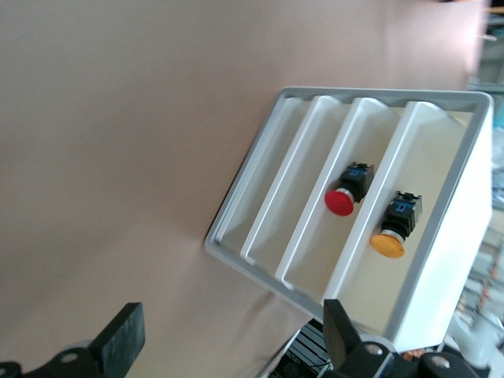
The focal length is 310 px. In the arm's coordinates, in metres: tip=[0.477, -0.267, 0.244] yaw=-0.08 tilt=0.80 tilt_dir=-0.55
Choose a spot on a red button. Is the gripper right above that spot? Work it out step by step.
Red button: at (342, 197)
Going straight down, the gripper lands at: (88, 183)
Error right in the image ≈ 0.229 m
Error up in the image ≈ -0.034 m
Image right, in the arm's axes = (cos(yaw), sin(yaw)) = (cos(-0.08), sin(-0.08)) = (0.997, -0.080)
Image up, in the arm's axes = (-sin(yaw), cos(yaw)) = (0.080, 0.997)
Move = error right × image right + error up × image up = 0.229 × (0.997, -0.080) + (-0.034) × (0.080, 0.997) = (0.226, -0.052) m
Goal = tip + move = (0.477, -0.267) + (0.226, -0.052) = (0.703, -0.319) m
Length of the move = √(0.226² + (-0.052)²) = 0.232 m
Lined up (within 0.02 m)? 0.232 ≥ 0.02, so no
